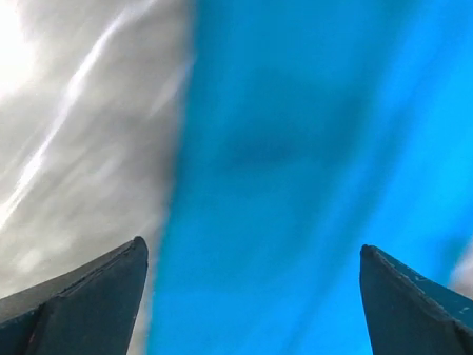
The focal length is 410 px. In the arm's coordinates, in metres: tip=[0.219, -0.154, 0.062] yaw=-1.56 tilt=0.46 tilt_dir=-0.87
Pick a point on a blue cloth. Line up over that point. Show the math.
Blue cloth: pixel (369, 84)
Going straight down, the gripper lands at: (215, 180)
Offset right in the image ≈ 0.073 m
Offset up in the image ≈ 0.038 m
Image right, in the arm's axes = (cos(yaw), sin(yaw)) = (cos(-1.56), sin(-1.56)) = (0.011, -1.000)
Image up, in the arm's axes = (-sin(yaw), cos(yaw)) = (1.000, 0.011)
Move = offset right × image right + offset up × image up = 0.073 × (0.011, -1.000) + 0.038 × (1.000, 0.011) = (0.039, -0.073) m
New position = tip + move = (0.219, -0.154) + (0.039, -0.073) = (0.258, -0.227) m
Distance to move = √(0.039² + (-0.073)²) = 0.083 m
Lined up before the move (within 0.02 m)? 0.083 ≥ 0.02, so no
